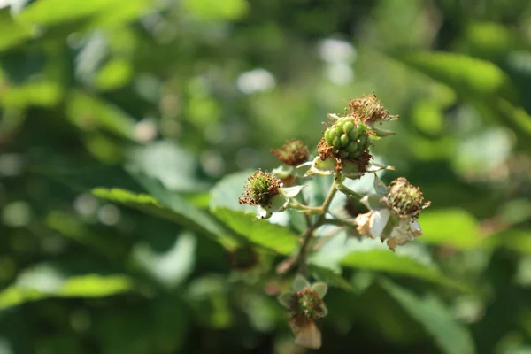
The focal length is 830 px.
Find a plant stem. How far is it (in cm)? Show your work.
Location: (317, 224)
Edge pixels: (299, 271), (339, 173)
Span in pixels = sqrt((339 - 299)**2 + (271 - 173)**2) = 106 px
True span ~ 2.5 cm
Depth = focal length * true span / span in pixels = 830 * 2.5 / 106 = 19.6 cm
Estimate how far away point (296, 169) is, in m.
0.203
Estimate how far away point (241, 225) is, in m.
0.205
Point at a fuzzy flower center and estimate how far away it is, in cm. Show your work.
Location: (369, 109)
Edge pixels: (349, 103), (396, 118)
Span in pixels = sqrt((396 - 349)**2 + (118 - 103)**2) = 49 px
True span ~ 1.1 cm
Depth = focal length * true span / span in pixels = 830 * 1.1 / 49 = 18.6 cm
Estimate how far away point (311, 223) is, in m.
0.202
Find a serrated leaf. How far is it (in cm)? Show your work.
Location: (170, 212)
Edge pixels: (94, 189), (235, 241)
Span in pixels = sqrt((235 - 94)**2 + (241 - 189)**2) = 150 px
True span ~ 3.8 cm
Depth = focal length * true span / span in pixels = 830 * 3.8 / 150 = 21.0 cm
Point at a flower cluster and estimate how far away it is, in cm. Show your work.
Location: (342, 165)
Edge pixels: (295, 341), (376, 98)
Span in pixels = sqrt((376 - 295)**2 + (341 - 98)**2) = 256 px
True span ~ 5.8 cm
Depth = focal length * true span / span in pixels = 830 * 5.8 / 256 = 18.8 cm
